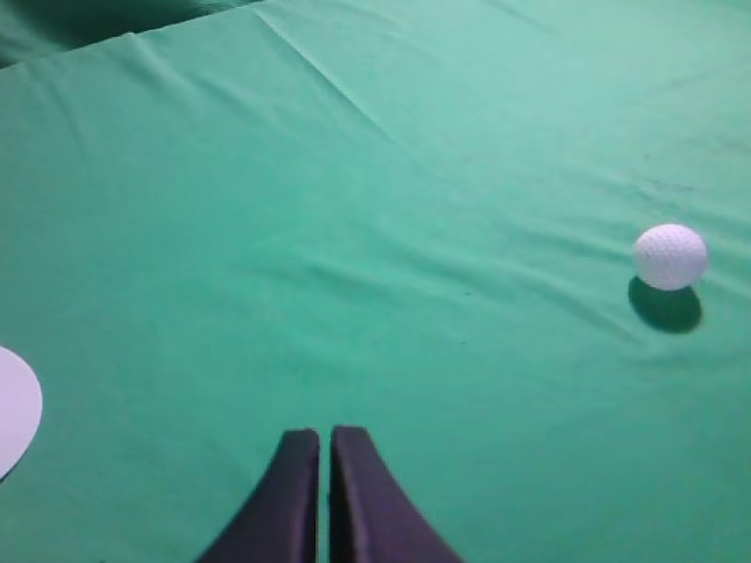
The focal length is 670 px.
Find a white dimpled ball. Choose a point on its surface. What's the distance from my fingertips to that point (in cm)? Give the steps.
Where the fingertips would meet: at (328, 480), depth ≈ 12.0 cm
White dimpled ball: at (671, 254), depth ≈ 39.0 cm
Ahead = object depth − fingertip depth = 39.0 − 12.0 = 27.0 cm
Right of the fingertips ≈ 20.3 cm
Down from the fingertips ≈ -6.0 cm
Total distance = √(ahead² + right² + down²) = √(27.0² + 20.3² + (-6.0)²) = 34.3 cm
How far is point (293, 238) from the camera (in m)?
0.464
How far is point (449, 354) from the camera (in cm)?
38.9
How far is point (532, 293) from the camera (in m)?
0.417
